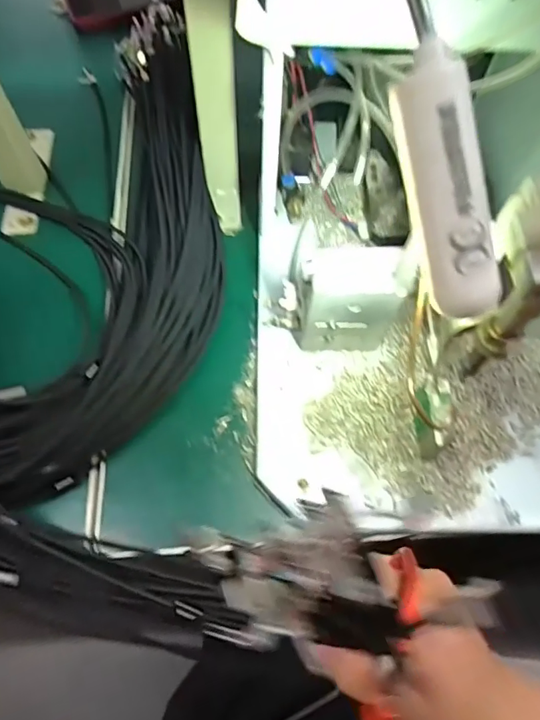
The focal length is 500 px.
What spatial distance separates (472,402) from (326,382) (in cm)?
10.8

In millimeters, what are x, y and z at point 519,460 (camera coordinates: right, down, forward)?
(179, 72, 359)

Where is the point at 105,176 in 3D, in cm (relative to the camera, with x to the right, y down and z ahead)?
(-15.7, -17.5, 47.8)

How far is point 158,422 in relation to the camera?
1.236 ft

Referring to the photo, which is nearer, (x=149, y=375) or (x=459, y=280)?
(x=459, y=280)

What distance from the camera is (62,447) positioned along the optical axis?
324mm

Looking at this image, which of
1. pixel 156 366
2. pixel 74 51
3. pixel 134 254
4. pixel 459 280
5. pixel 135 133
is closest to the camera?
pixel 459 280

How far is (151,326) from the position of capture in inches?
14.40

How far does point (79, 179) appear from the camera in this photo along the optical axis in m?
0.48

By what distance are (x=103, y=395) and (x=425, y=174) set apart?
0.832ft

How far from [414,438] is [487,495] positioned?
0.203 feet

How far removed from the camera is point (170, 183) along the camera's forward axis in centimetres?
43.2

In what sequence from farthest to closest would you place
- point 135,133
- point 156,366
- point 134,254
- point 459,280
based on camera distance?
point 135,133, point 134,254, point 156,366, point 459,280

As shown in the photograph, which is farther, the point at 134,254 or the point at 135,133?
the point at 135,133

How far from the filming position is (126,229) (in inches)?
17.66

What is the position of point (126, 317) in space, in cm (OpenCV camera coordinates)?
(-10.9, -3.3, 38.2)

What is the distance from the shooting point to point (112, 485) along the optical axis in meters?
0.36

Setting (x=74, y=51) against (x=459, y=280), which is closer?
(x=459, y=280)

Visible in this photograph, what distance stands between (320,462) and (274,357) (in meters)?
0.09

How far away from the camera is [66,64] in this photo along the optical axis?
1.808 feet

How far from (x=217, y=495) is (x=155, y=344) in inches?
4.61

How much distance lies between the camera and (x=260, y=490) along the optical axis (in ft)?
1.17

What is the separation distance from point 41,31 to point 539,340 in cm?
62.5
